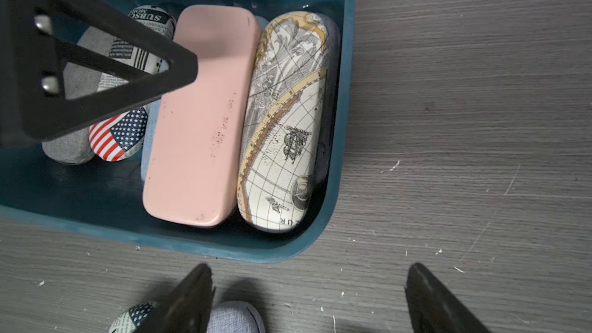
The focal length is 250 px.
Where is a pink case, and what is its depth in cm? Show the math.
Pixel: (189, 193)
Opposite edges: (185, 224), (217, 6)
Apparent size = √((217 − 185)² + (224 − 6)²) = 220 px
True size ≈ 16.6 cm
Distance = focal length × true size ÷ apparent size = 250 × 16.6 ÷ 220 = 18.9 cm
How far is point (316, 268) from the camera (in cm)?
22.5
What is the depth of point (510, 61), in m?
0.231
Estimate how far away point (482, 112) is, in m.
0.226
